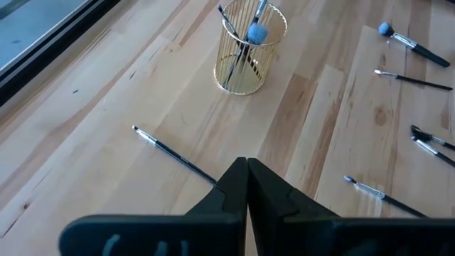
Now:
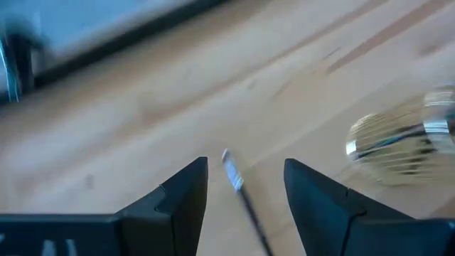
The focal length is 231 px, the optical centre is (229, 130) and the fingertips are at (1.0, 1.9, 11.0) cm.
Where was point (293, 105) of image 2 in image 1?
[168, 74]
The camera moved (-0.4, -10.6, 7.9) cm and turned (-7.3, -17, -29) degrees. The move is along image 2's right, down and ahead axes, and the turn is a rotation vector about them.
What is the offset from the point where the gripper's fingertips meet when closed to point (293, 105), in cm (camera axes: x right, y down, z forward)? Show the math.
Same point in image 1: (168, 74)
Lens distortion: small
Corrected for the turn = (168, 74) rotated by (7.3, 17, 29) degrees = (277, 37)
Parallax in y = 37 - 105 = -68 px
Pixels from centre = 37 - 130 = -93 px
Depth = (focal length * move down - pixels from centre * move ahead) / parallax = (231 * (-10.6) - (-93) * 7.9) / (-68) = (-2448.6 - (-734.7)) / (-68) = -1713.9 / (-68) = 25.2 cm
Right of the camera = (x - centre x) * depth / focal length = (293 - 229) * 25.2 / 231 = 7.0 cm
Down from the camera = (y - centre y) * depth / focal length = (105 - 130) * 25.2 / 231 = -2.7 cm
Offset = (right, down, depth) - fingertips = (7.0, -2.7, 25.2) - (1.0, 1.9, 11.0) = (6.0, -4.6, 14.2) cm
Would closing now pinch that exact spot? no
